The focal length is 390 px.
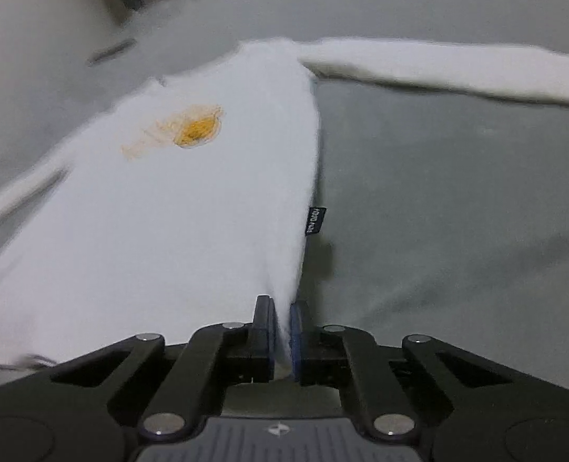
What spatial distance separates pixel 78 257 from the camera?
31.8cm

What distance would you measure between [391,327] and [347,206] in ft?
0.310

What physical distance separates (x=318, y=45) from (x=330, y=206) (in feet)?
0.870

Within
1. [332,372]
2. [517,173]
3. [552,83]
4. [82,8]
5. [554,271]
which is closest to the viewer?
[332,372]

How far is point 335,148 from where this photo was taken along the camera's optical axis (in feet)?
1.002

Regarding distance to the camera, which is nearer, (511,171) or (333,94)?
(511,171)

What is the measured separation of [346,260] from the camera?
8.96 inches

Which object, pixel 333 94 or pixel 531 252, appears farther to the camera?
pixel 333 94

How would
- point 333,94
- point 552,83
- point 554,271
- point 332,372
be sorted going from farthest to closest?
1. point 333,94
2. point 552,83
3. point 554,271
4. point 332,372

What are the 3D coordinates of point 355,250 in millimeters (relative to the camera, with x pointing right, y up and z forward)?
(42, -12, 230)

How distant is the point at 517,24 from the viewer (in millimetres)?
367

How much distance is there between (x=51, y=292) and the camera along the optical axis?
11.67 inches

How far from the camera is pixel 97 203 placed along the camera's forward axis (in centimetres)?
37.4

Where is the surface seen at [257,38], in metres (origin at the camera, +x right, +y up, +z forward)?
(-0.045, 0.324, 0.601)

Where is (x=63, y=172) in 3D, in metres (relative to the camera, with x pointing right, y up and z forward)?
(-0.308, 0.080, 0.480)

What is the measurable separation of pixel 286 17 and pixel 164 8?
0.955m

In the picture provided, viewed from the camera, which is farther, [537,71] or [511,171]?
[537,71]

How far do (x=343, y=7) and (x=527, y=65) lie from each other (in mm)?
390

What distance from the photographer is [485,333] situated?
0.168m

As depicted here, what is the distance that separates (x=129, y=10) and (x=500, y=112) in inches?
104.10

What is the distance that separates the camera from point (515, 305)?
0.170 m

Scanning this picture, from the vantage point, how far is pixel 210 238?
0.900 ft

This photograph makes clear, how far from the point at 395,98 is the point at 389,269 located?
0.187m
